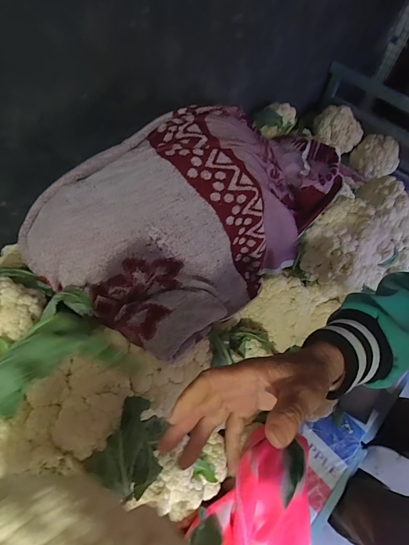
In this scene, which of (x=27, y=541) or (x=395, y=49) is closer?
(x=27, y=541)

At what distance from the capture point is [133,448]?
0.341m

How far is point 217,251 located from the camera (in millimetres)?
525

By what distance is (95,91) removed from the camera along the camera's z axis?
556 millimetres

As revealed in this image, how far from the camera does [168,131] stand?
1.652 feet

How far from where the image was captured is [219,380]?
0.254m

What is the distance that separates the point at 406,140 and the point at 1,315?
168.1 cm

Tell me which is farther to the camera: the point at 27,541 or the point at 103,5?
the point at 103,5

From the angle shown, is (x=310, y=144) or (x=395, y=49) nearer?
(x=310, y=144)

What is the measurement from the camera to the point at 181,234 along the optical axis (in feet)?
1.601

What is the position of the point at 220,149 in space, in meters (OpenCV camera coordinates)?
(0.025, -0.190, 0.495)

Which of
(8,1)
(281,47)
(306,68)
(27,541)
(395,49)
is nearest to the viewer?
(27,541)

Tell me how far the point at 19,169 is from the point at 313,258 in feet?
1.901

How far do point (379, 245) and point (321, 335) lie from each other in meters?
0.467

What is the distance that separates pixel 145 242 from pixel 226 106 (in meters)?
0.407

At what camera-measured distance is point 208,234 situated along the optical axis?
1.673ft

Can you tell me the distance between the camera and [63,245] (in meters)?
0.441

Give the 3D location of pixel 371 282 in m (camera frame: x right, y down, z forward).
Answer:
(0.395, 0.023, 0.754)

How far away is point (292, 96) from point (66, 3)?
35.48 inches

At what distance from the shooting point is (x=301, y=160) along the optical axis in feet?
2.235

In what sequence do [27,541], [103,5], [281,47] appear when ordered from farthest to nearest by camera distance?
[281,47], [103,5], [27,541]

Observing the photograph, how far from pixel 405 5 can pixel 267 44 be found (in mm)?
787

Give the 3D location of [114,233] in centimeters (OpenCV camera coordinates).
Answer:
(-12.1, -5.2, 43.8)
